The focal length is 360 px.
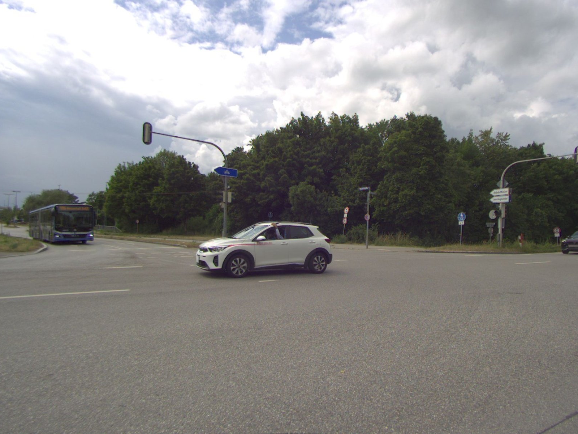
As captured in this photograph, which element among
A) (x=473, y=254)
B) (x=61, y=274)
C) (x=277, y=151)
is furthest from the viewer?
(x=277, y=151)

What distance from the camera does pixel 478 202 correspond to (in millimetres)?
42437

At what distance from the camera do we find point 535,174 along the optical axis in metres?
47.5

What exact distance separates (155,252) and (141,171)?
53755 mm

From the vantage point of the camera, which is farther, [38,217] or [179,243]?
[38,217]

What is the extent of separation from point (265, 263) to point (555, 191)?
52155 mm

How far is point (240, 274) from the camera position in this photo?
9382 mm

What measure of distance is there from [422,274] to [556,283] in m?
3.17

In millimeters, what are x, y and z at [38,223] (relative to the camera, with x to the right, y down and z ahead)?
(-22932, 550, 32784)

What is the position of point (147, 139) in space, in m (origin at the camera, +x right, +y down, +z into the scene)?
(-7.03, -3.69, 17.77)

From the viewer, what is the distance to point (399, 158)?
3125 cm

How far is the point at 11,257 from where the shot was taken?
13.0 metres

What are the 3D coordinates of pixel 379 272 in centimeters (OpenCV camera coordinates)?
(268, 157, 1043)

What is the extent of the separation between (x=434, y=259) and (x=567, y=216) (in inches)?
1783

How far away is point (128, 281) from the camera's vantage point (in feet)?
26.1

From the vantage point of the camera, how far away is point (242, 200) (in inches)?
1604

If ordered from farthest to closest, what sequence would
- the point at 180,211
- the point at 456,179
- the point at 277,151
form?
1. the point at 180,211
2. the point at 277,151
3. the point at 456,179

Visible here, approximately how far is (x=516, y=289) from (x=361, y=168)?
30.6 metres

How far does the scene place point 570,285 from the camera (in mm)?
8469

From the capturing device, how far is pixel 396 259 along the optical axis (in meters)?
14.7

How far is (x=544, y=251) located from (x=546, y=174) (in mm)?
33406

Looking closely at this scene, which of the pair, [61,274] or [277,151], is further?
[277,151]
